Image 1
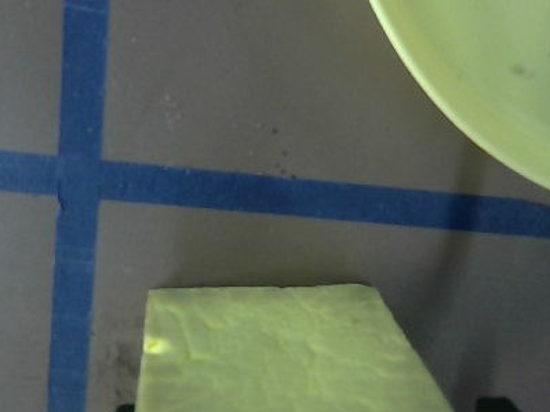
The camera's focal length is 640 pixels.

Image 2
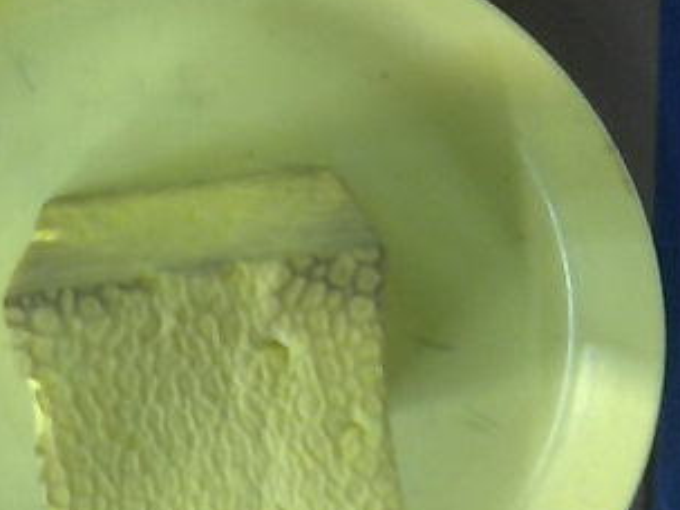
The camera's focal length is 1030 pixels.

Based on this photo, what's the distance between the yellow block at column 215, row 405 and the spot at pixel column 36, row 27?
0.085 meters.
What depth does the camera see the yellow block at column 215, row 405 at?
0.165 meters.
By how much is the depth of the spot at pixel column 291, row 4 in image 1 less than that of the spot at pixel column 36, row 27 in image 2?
0.047 meters.
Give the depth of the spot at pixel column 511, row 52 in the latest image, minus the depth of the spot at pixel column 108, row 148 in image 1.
0.048 meters.
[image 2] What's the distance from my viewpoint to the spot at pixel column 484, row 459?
0.237 meters.
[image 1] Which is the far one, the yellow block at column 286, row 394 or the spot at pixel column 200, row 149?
The spot at pixel column 200, row 149.
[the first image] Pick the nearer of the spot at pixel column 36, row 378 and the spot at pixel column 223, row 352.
The spot at pixel column 223, row 352.
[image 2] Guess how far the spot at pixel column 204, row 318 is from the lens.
0.162 meters.
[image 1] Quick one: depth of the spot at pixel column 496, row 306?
0.180 meters.
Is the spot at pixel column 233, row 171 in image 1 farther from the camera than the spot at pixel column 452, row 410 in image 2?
No.
